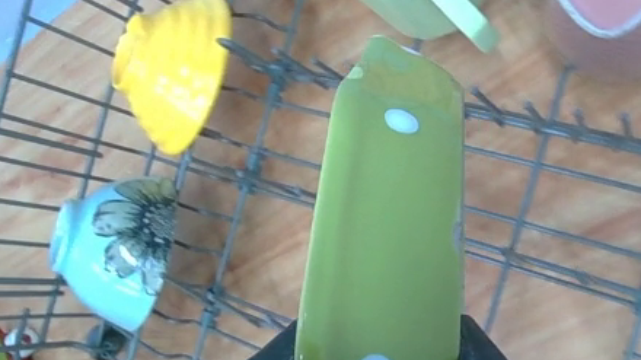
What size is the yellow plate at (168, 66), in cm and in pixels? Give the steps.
Real span ≈ 10.3 cm
Edges: (154, 142), (182, 0)
Span in pixels = √((182 - 154)² + (142 - 0)²) = 145 px
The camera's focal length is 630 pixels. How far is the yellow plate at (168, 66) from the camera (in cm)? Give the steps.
Depth = focal length · real span / span in pixels = 630 · 10.3 / 145 = 44.8 cm
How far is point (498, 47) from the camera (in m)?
0.462
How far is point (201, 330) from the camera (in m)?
0.538
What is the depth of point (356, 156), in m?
0.117
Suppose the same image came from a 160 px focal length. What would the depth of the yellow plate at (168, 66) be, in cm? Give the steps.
Depth = focal length · real span / span in pixels = 160 · 10.3 / 145 = 11.4 cm
